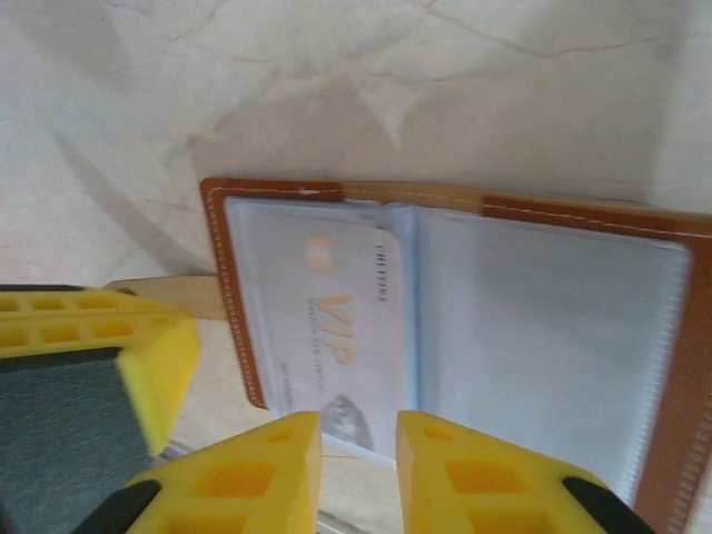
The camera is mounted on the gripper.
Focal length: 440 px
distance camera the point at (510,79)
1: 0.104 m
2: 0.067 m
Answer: 1
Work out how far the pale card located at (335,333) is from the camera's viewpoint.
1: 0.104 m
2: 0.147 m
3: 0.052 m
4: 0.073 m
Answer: 2
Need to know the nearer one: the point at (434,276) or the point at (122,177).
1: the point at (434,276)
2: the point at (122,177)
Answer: 1
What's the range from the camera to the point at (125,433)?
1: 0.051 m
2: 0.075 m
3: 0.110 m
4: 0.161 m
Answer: 3
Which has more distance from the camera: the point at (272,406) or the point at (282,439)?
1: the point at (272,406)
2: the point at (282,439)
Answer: 1
